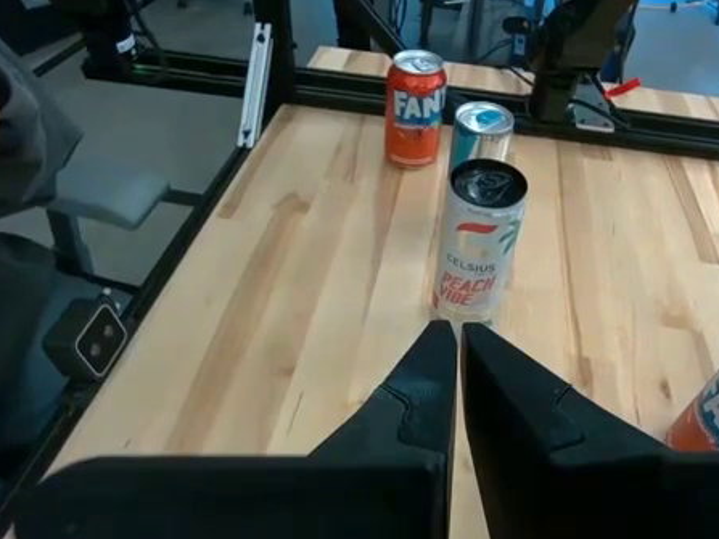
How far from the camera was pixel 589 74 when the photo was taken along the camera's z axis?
0.625 meters

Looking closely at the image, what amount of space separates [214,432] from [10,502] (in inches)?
5.08

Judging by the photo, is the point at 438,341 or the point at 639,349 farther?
the point at 639,349

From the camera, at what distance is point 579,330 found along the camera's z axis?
17.85 inches

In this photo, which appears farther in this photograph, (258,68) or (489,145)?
(258,68)

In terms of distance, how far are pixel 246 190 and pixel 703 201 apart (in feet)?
1.757

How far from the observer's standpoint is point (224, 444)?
1.281ft

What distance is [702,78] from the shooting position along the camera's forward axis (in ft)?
8.519

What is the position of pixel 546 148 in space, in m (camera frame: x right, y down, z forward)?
(0.243, -0.157, 0.654)

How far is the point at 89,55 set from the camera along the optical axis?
2.458 ft

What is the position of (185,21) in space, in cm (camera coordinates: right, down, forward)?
(-95.4, -137.6, 298.1)

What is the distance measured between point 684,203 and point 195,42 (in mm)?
2751

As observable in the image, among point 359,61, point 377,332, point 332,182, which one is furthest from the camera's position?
point 359,61

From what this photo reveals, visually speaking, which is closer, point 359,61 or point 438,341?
point 438,341

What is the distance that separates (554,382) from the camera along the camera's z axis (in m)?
0.075

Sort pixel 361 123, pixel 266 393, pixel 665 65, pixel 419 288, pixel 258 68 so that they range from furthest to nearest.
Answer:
1. pixel 665 65
2. pixel 361 123
3. pixel 258 68
4. pixel 419 288
5. pixel 266 393

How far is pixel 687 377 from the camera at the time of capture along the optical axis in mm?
417

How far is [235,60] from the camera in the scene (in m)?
0.773

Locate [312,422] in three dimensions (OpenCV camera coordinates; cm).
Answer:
(-3.4, 11.5, 40.1)

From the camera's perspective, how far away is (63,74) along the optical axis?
243.9 centimetres

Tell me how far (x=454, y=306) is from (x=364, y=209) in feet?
0.648

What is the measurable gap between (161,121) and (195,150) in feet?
0.861

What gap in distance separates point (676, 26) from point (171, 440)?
12.604 ft
